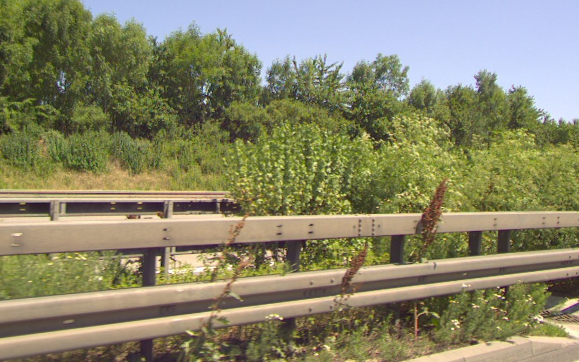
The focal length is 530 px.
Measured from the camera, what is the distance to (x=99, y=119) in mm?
29543

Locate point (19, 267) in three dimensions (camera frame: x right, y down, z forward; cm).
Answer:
(-199, 62, 367)

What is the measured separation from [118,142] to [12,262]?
2637cm

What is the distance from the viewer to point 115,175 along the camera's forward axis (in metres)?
27.0

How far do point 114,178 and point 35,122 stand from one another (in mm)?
5681

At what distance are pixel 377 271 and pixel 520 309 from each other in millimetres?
1761

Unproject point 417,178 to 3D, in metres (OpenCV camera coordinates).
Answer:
(1.60, -0.03, 7.20)

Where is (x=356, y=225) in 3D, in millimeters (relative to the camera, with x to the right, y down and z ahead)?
(571, 381, 4843)

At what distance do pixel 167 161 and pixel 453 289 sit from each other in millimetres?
26433

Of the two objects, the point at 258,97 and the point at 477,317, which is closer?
the point at 477,317

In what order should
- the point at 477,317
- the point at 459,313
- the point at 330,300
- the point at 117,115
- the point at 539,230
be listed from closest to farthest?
the point at 330,300 → the point at 477,317 → the point at 459,313 → the point at 539,230 → the point at 117,115

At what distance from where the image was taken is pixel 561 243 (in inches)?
292

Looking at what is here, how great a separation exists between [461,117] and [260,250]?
159 ft

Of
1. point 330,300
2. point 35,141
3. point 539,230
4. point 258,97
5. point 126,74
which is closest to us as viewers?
point 330,300

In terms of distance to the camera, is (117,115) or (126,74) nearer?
(117,115)

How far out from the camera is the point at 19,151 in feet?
80.3

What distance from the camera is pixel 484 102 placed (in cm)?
5568

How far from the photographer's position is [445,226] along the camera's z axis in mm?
5692

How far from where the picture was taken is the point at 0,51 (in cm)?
2511

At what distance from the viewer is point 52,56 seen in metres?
27.5

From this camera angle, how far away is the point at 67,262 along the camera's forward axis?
144 inches

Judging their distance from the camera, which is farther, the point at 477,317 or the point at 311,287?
the point at 477,317

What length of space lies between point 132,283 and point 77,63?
30.8m
